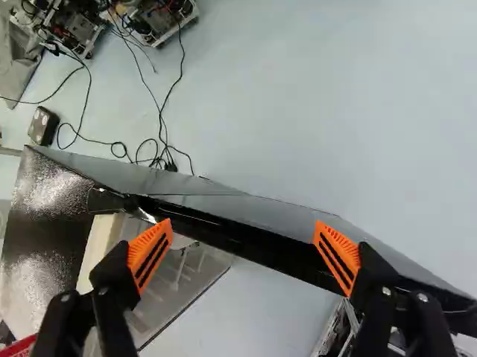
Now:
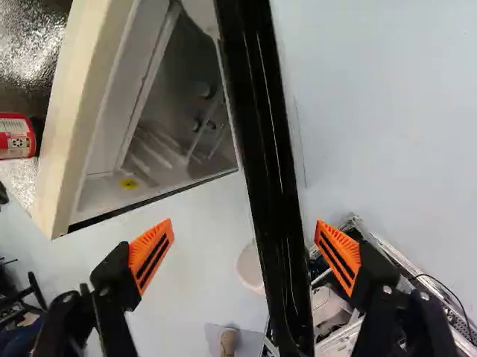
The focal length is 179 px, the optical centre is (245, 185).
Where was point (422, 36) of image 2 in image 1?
[336, 138]
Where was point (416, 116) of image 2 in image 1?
[357, 193]
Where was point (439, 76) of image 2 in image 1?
[360, 161]
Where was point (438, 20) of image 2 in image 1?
[343, 125]
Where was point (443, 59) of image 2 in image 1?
[358, 149]
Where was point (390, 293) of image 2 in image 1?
on the gripper
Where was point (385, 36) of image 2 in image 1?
[309, 145]
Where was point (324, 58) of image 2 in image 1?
[272, 167]
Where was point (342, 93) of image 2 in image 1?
[294, 188]
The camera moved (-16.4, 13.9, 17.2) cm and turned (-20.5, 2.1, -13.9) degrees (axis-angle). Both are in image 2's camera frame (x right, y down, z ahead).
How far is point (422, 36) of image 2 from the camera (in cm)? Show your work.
In image 1: (336, 138)
Lens distortion: too large to triangulate
Estimated depth ≈ 66.8 cm
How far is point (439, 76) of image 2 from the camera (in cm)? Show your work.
In image 1: (360, 161)
Lens distortion: too large to triangulate
Estimated depth ≈ 67.9 cm
